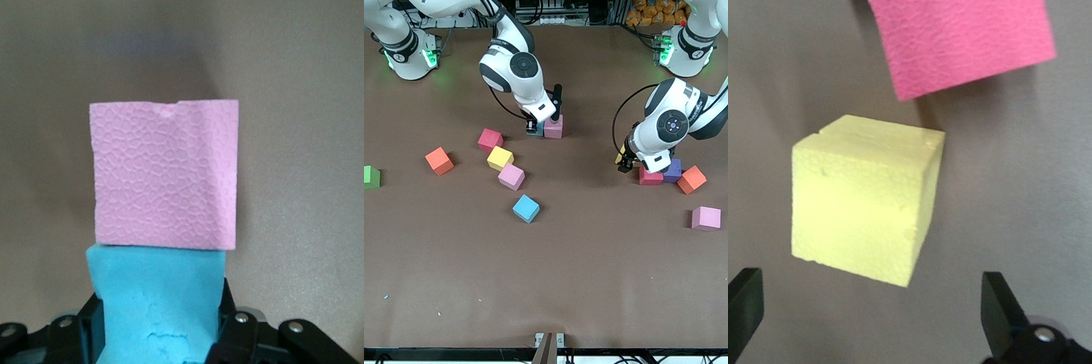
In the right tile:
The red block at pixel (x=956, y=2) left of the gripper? No
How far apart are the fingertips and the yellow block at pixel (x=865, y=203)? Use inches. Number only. 1.6
